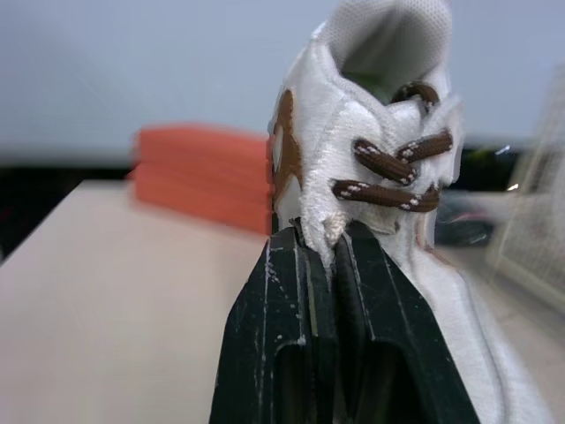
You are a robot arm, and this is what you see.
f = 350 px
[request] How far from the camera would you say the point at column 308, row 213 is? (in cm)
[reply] I'd say 8.6 centimeters.
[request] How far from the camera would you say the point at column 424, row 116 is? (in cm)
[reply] I'd say 10.1 centimeters.
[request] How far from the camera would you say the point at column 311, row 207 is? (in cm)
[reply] I'd say 8.6 centimeters.
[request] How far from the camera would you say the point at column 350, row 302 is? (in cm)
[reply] I'd say 6.4 centimeters.
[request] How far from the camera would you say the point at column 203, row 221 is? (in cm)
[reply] I'd say 43.4 centimeters.
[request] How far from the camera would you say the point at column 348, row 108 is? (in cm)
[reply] I'd say 9.3 centimeters.
